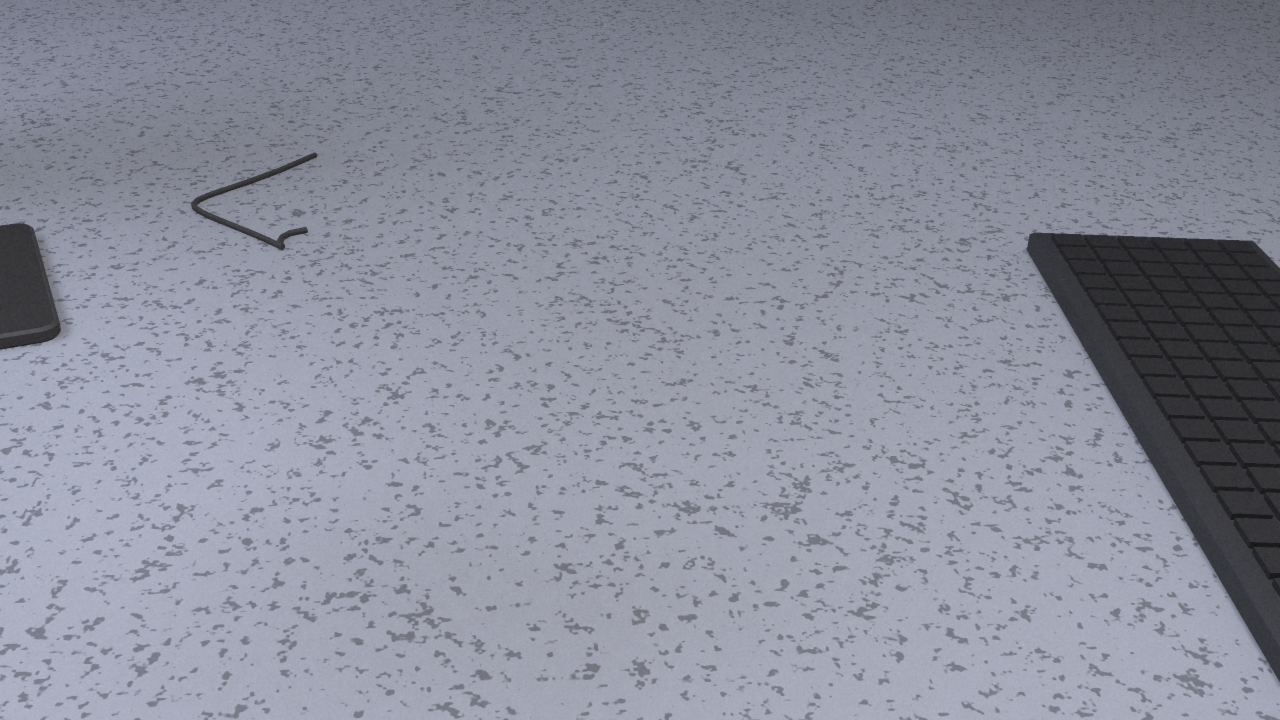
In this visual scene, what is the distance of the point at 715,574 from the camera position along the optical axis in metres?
0.509

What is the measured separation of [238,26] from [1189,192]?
0.787 m

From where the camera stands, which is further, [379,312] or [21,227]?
[21,227]

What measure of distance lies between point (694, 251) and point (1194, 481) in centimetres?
31.8

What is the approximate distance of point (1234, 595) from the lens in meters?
0.500

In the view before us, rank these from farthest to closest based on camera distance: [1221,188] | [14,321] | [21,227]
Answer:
[1221,188] > [21,227] > [14,321]

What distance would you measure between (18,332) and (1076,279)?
1.756ft

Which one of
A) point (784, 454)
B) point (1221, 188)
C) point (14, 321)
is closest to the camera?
point (784, 454)

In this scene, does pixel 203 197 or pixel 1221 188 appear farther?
pixel 1221 188

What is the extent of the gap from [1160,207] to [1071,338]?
221mm

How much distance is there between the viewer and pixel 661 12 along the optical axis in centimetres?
127.7

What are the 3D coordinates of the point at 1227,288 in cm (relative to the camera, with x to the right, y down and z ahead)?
(30.9, -3.8, 71.6)

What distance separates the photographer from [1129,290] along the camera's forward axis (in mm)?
712

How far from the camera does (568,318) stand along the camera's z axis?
69.7 centimetres

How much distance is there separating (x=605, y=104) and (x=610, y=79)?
66 millimetres

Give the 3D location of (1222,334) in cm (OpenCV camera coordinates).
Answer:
(28.5, -1.2, 66.6)

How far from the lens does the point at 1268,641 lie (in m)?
0.472

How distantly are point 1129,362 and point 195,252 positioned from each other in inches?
19.45

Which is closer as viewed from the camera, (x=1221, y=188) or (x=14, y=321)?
(x=14, y=321)

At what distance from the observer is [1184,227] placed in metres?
0.837

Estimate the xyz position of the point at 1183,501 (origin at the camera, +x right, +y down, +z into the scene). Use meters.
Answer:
(0.220, 0.057, 0.550)

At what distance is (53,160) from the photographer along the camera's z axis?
2.872 feet

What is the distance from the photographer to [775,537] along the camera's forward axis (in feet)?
1.744
